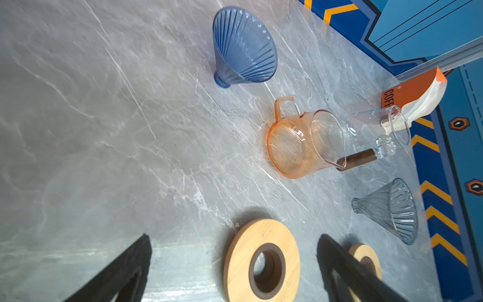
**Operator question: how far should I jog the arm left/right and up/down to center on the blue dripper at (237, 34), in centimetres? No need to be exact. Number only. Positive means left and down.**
[-1, -11]

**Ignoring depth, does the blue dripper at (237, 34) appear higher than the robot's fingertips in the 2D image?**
Yes

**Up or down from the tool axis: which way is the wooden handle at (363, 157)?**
down

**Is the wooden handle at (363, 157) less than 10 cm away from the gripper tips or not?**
No

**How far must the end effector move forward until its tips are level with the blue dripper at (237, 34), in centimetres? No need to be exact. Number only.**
21

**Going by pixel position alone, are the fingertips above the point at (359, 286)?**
Yes

